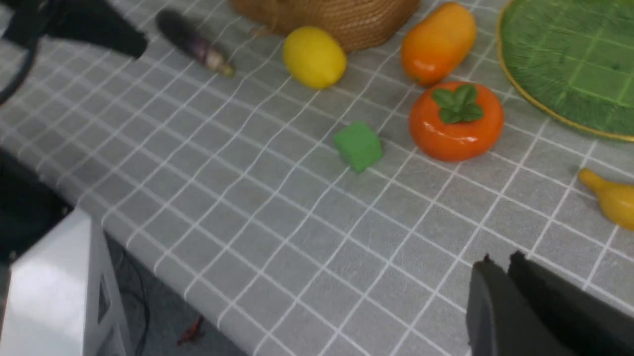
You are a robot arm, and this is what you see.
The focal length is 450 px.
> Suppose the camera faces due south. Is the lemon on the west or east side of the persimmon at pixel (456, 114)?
east
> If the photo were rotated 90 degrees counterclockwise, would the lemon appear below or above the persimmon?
below
